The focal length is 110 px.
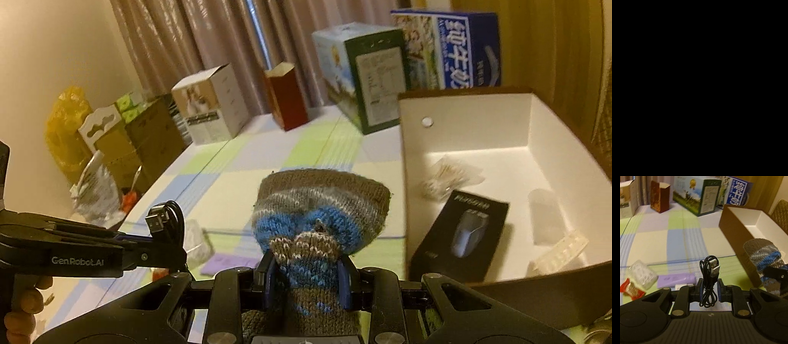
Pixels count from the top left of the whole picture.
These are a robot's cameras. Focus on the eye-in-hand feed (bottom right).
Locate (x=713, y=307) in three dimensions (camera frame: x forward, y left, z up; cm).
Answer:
(27.4, -2.3, -12.5)

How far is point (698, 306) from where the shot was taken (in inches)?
10.66

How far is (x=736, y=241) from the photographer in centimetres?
38.9

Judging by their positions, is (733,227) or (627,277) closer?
(627,277)

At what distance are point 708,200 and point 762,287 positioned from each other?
0.46m

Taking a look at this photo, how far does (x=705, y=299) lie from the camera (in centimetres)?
13.8

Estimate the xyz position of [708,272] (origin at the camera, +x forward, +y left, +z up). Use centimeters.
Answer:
(14.8, -0.6, -1.7)

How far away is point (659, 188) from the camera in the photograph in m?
0.41

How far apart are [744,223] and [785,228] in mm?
453

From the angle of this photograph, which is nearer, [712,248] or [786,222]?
[712,248]

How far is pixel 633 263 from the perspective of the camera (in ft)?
1.05

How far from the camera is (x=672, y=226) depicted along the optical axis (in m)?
0.47

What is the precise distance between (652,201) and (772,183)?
0.90 meters

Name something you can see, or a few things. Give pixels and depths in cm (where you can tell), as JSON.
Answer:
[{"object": "checked tablecloth", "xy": [657, 242], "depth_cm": 39.1}, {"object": "purple tube", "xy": [675, 279], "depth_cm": 29.3}, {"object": "coiled USB cable", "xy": [709, 277]}, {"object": "red snack packet", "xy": [631, 289], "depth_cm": 24.0}]

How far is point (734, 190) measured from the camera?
1.685 ft

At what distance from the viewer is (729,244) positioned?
443 mm

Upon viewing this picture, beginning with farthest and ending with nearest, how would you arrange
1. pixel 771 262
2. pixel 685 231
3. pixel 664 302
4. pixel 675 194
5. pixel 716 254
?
pixel 675 194 > pixel 685 231 > pixel 716 254 > pixel 771 262 > pixel 664 302

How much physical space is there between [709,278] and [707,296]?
2.4cm
